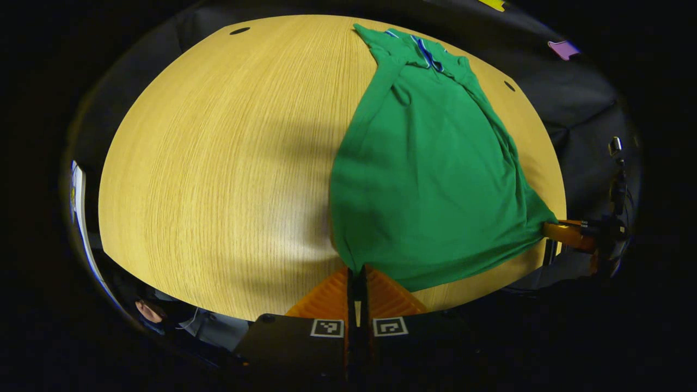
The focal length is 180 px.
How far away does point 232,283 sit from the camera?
11.1 centimetres

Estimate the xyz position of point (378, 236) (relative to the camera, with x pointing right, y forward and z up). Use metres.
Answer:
(0.024, 0.131, -0.035)

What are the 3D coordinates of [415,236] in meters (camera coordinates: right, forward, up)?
(0.056, 0.132, -0.037)

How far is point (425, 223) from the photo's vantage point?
0.13 metres

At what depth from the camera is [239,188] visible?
12.4 cm

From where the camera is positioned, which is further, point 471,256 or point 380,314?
point 471,256

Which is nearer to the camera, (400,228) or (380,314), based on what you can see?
(380,314)

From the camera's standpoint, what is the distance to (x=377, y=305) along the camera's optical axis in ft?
0.23

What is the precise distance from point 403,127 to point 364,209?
93 mm

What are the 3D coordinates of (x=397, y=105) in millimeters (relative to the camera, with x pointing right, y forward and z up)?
(51, 149, 104)

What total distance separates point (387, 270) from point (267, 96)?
8.62 inches

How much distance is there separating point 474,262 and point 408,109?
197 mm

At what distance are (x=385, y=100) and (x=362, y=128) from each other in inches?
2.03

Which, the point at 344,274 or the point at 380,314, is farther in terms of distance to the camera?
the point at 344,274

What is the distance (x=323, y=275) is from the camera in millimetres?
128

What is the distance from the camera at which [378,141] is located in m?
0.14

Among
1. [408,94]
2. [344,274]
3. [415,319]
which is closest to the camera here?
[415,319]

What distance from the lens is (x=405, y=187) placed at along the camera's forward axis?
13.4cm

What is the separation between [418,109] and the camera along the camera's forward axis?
0.494ft

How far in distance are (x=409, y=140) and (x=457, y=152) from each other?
5.8cm

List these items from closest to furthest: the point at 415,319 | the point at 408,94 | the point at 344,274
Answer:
the point at 415,319 → the point at 344,274 → the point at 408,94

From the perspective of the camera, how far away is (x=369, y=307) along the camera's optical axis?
6.9cm

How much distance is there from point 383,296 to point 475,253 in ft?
0.44
